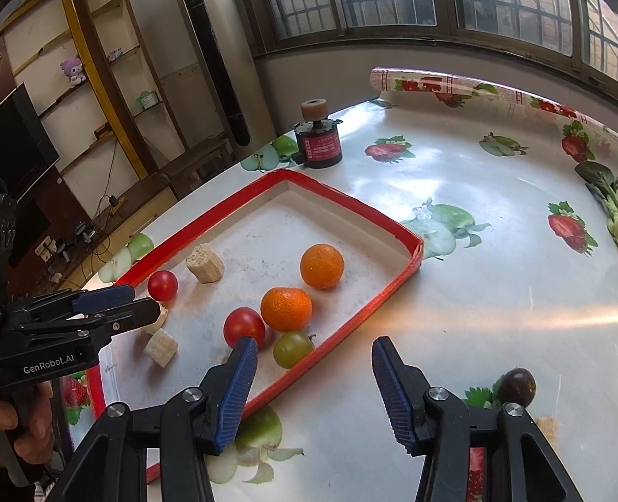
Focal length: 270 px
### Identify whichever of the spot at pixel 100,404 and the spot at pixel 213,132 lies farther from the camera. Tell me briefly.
The spot at pixel 213,132 is farther.

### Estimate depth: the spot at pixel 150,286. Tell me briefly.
Close to 23.3 cm.

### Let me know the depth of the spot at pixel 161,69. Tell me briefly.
The spot at pixel 161,69 sits about 145.2 cm away.

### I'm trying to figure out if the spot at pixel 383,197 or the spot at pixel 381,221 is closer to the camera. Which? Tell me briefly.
The closer one is the spot at pixel 381,221.

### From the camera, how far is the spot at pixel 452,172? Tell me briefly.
I'd say 30.0 cm.

